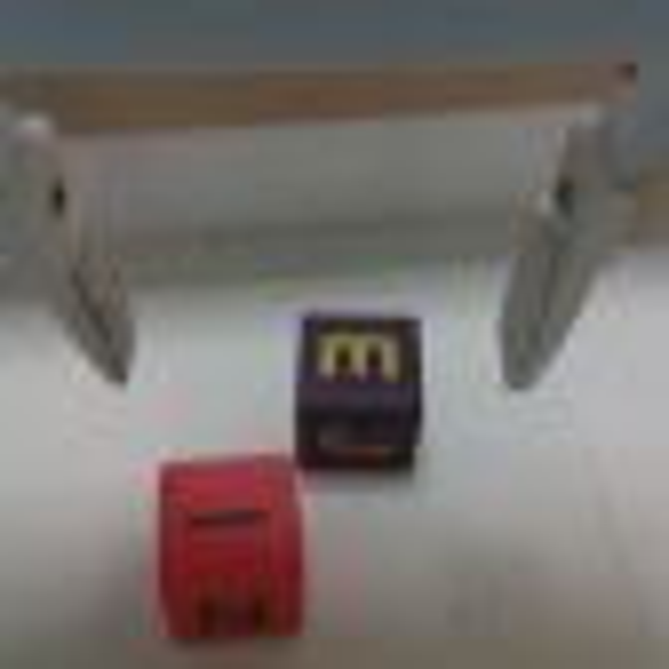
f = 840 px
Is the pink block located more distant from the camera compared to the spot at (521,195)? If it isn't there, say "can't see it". No.
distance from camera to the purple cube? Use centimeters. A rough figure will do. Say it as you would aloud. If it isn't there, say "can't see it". Twenty-two centimetres.
